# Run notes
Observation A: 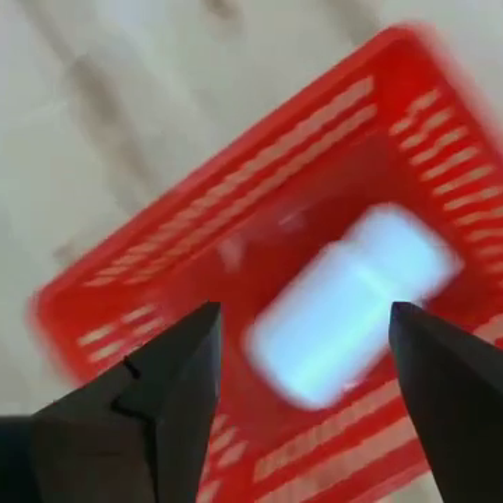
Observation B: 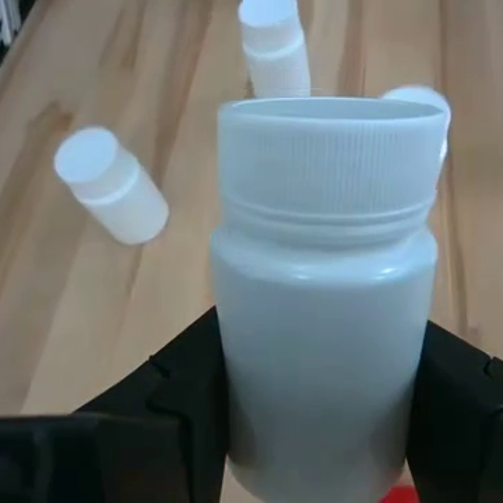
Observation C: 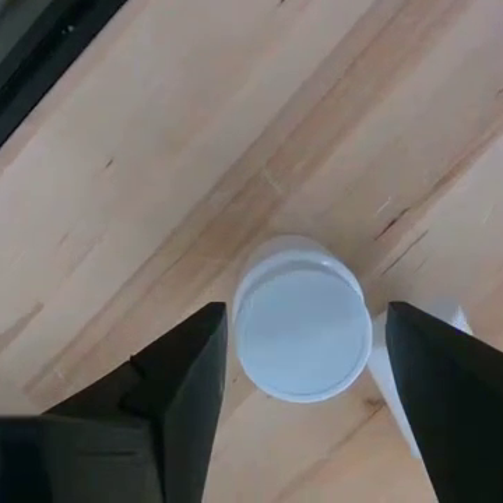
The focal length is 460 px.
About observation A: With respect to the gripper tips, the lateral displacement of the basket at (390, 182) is 3.5 centimeters to the right.
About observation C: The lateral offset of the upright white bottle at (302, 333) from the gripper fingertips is 0.4 centimeters to the left.
